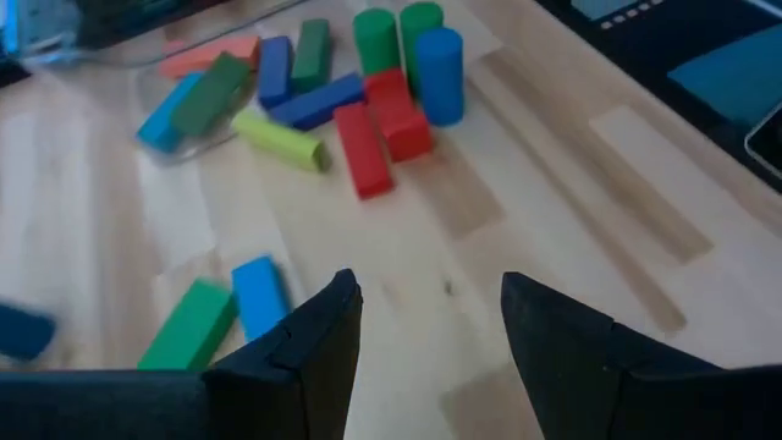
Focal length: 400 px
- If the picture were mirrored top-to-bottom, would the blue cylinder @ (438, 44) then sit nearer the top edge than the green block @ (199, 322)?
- no
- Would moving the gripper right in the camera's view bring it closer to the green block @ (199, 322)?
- no
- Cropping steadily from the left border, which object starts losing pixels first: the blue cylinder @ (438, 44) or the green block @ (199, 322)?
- the green block
